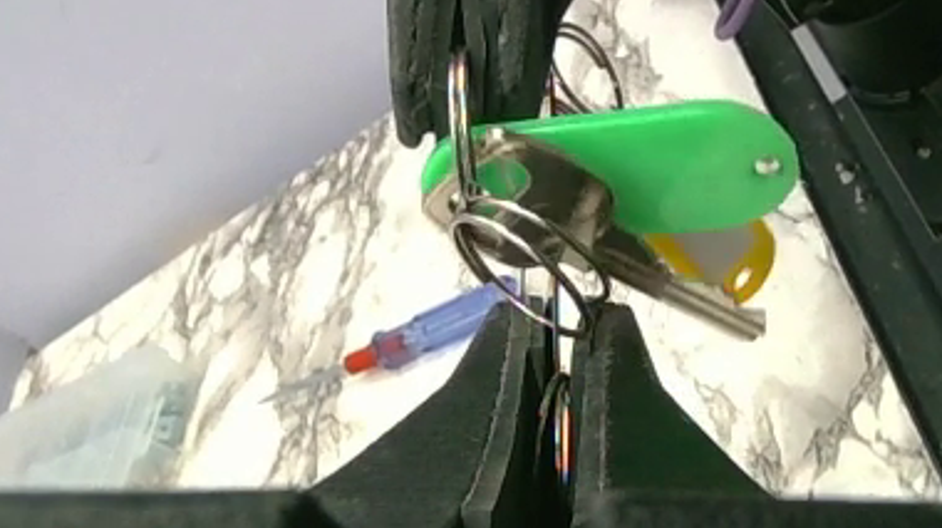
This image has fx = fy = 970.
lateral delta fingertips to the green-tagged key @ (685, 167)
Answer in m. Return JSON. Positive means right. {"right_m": 0.016}
